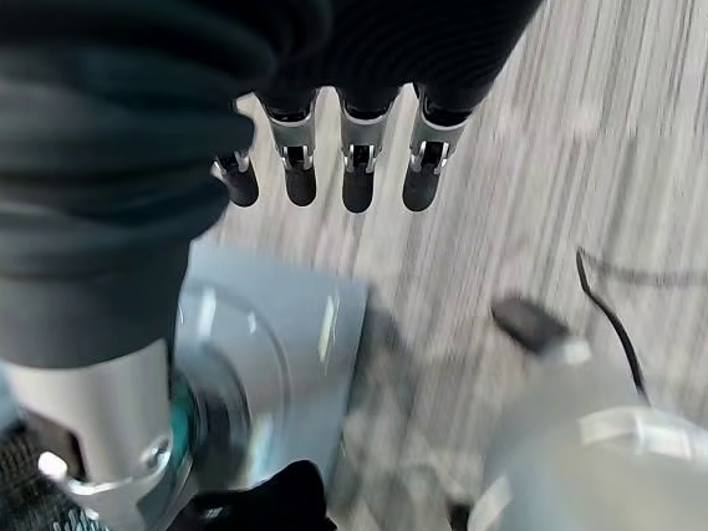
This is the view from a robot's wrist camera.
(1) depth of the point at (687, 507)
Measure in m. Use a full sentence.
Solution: Looking through the camera, the point at (687, 507) is about 0.177 m away.
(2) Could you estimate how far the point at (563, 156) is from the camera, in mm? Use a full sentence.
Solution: Seen from the camera, the point at (563, 156) lies at a depth of 610 mm.
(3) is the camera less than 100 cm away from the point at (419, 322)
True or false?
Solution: True
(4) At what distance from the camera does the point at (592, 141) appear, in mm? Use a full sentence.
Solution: The range from the camera to the point at (592, 141) is 597 mm.
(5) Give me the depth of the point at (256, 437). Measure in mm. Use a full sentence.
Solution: In camera coordinates, the point at (256, 437) has a depth of 476 mm.
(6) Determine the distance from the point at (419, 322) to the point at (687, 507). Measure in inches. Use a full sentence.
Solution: The estimated distance from the point at (687, 507) to the point at (419, 322) is 19.2 in.
